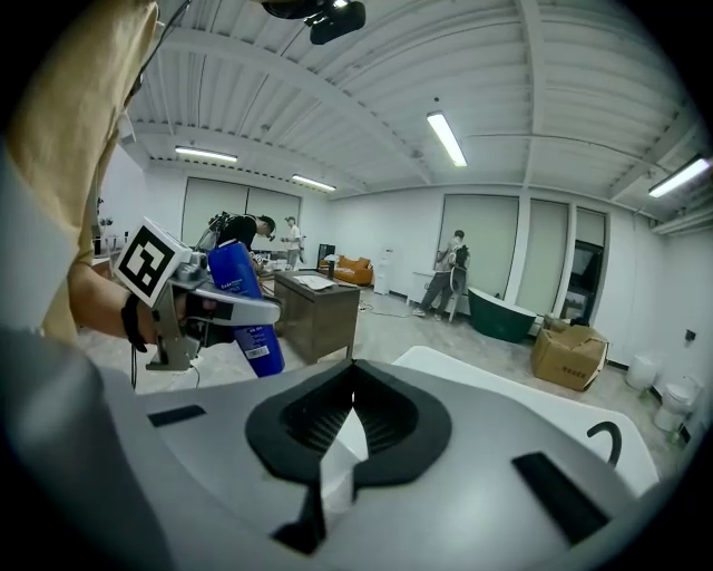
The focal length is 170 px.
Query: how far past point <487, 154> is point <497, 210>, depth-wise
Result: Around 68 centimeters, I think.
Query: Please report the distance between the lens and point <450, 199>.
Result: The camera is 306 centimeters from point <450, 199>.
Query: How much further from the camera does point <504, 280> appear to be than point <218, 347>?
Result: Looks like 123 centimeters.
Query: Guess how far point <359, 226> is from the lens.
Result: 467 centimeters.
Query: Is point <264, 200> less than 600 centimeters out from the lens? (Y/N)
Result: Y
